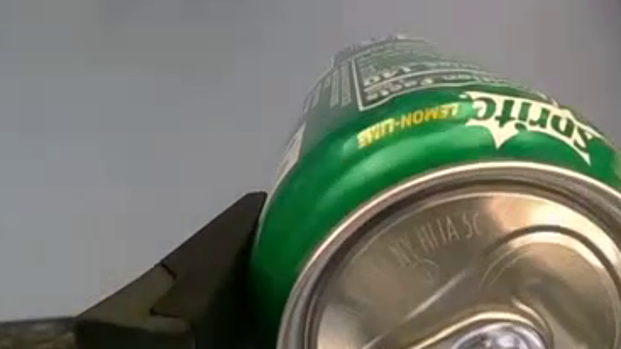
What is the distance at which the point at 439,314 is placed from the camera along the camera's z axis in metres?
0.07

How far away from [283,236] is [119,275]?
219 mm

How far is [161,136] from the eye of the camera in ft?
0.94

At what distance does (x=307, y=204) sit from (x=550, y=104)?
0.04 m

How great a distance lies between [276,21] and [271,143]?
0.215ft

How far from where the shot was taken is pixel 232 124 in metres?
0.28

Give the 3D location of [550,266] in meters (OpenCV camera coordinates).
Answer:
(0.031, 0.012, 0.068)

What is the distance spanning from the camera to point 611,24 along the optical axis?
0.869 ft

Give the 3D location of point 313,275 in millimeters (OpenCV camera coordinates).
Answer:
(1, 12, 69)

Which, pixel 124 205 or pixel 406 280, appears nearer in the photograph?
pixel 406 280

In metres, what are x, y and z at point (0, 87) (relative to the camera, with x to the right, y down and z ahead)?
(-0.154, -0.045, 0.304)

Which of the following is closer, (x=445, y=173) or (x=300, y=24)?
(x=445, y=173)

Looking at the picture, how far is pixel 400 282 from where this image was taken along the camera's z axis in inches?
2.75

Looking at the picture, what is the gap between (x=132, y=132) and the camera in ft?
0.95

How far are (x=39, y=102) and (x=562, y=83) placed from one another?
0.871ft

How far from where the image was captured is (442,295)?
2.74 inches

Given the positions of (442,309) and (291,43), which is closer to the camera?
(442,309)

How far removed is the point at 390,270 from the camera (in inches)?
2.75

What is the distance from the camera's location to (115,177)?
28.7 cm

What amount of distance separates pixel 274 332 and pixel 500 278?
32mm

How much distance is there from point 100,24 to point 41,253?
117 millimetres
